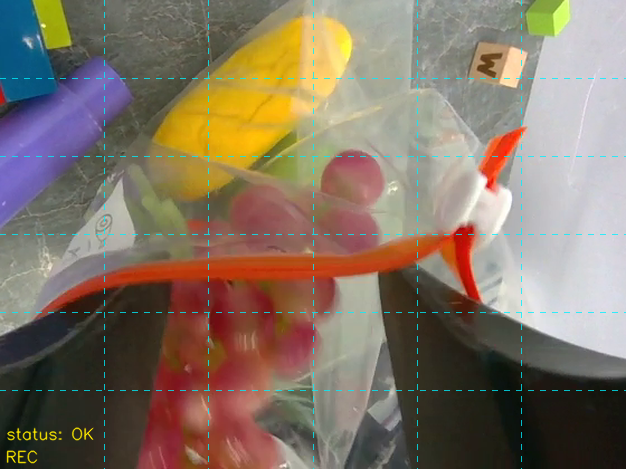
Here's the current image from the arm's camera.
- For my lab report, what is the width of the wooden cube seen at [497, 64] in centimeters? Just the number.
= 4.0
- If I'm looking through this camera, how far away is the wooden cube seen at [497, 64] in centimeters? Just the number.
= 38.4
